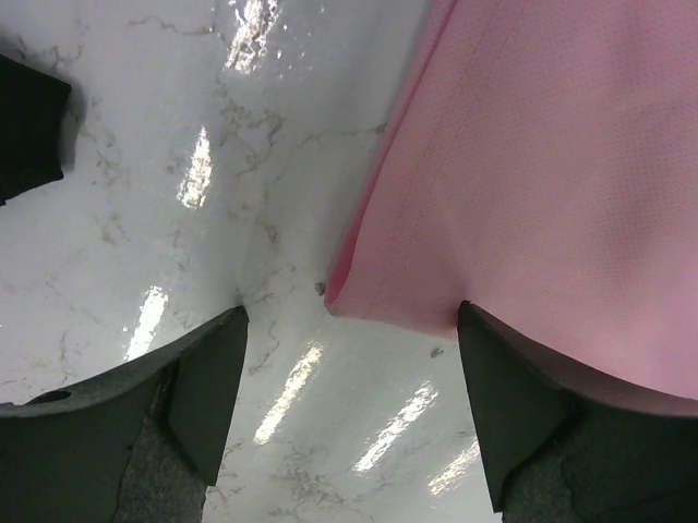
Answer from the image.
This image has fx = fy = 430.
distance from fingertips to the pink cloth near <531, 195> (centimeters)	7
